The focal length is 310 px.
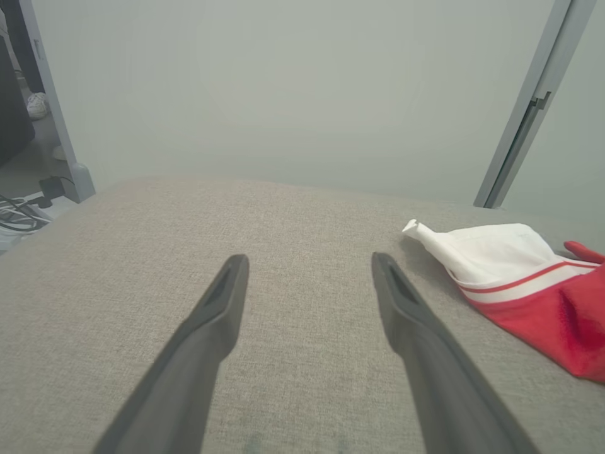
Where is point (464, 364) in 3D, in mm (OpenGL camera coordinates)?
(33, -28, -62)

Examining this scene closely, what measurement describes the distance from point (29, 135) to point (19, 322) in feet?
5.932

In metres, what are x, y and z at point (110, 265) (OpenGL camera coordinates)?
(-0.166, -0.033, -0.274)

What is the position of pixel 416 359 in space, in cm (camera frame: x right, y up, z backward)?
(2.5, -2.9, -6.8)

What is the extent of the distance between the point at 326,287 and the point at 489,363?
0.125 m

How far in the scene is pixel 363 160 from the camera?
0.679 metres

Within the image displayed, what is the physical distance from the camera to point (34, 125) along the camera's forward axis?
1707 millimetres

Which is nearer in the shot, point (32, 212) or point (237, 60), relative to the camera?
point (237, 60)

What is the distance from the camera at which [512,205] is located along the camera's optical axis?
2.320 feet

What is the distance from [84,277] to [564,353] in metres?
0.367

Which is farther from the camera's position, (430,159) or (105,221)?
(430,159)

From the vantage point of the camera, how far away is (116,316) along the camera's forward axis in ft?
0.741

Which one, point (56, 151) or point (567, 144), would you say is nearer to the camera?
point (567, 144)

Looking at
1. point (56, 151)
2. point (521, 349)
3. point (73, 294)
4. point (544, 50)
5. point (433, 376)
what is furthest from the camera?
point (56, 151)

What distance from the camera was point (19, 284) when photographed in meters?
0.256

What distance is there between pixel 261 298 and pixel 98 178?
730mm

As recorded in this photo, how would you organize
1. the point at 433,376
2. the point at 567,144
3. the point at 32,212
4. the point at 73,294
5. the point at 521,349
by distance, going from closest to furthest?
the point at 433,376 < the point at 521,349 < the point at 73,294 < the point at 567,144 < the point at 32,212

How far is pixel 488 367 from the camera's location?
20.2 centimetres

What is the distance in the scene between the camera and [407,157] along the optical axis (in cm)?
66.7

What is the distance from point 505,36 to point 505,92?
10.1 centimetres

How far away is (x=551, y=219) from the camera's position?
0.413m

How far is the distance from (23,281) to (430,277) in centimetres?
34.4

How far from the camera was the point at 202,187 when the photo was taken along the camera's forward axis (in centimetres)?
41.8
